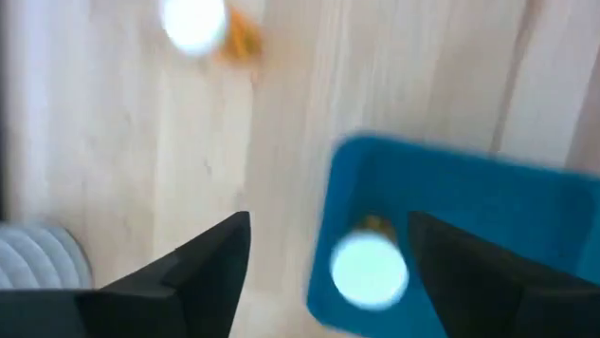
The range from the camera to point column 550, row 73 is 20.0 cm.
The range from the camera to point column 187, row 247 is 7.8 cm.
The range from the camera to point column 199, row 19 is 18.8 cm.
The range from the camera to point column 355, row 149 is 23.9 cm.
The range from the camera to point column 405, row 243 is 23.8 cm.
The range from the camera to point column 219, row 113 is 26.4 cm.
The depth at point column 256, row 34 is 24.6 cm.
